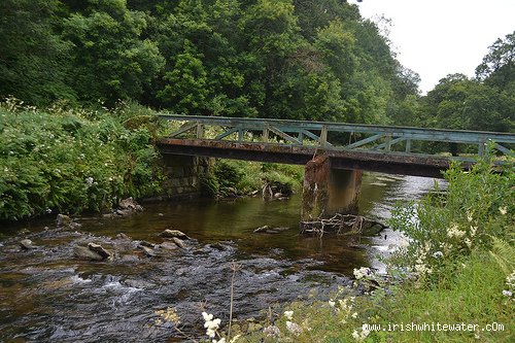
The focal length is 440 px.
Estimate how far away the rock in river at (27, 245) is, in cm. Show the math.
Endpoints: (19, 244), (33, 244)
Actual size: about 31.4 cm
Apparent size = 33 - 19 = 14 px
Depth = focal length * actual size / apparent size = 440 * 31.4 / 14 = 986.9 cm
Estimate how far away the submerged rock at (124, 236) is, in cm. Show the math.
Endpoints: (116, 235), (131, 238)
Actual size: about 39.1 cm
Apparent size = sqrt((131 - 116)^2 + (238 - 235)^2) = 15 px
Depth = focal length * actual size / apparent size = 440 * 39.1 / 15 = 1146.9 cm
